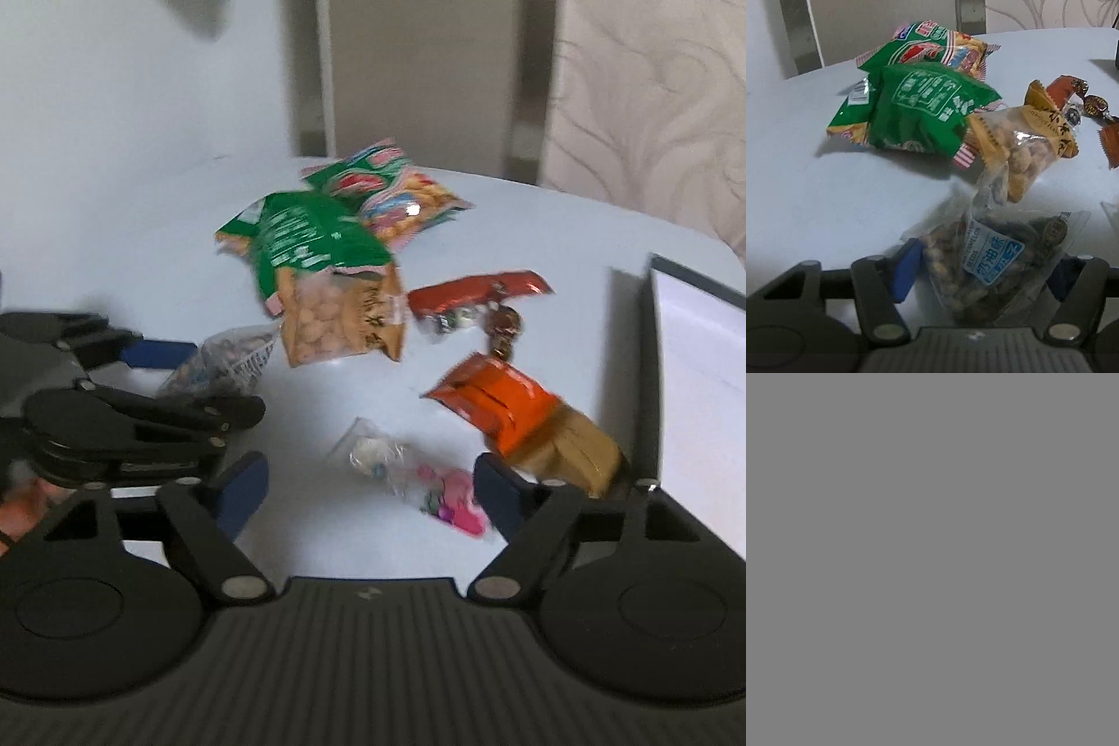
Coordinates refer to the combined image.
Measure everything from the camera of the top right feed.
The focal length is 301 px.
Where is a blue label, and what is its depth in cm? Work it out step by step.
Position in the image: (993, 255)
Endpoints: (975, 277), (998, 232)
Size in pixels = √((998 − 975)² + (277 − 232)²) = 51 px
Real size ≈ 2.2 cm
Depth = focal length × real size ÷ size in pixels = 301 × 2.2 ÷ 51 = 13.0 cm
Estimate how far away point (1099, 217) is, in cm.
17.7
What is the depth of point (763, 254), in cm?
15.8
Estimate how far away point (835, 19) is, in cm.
43.8
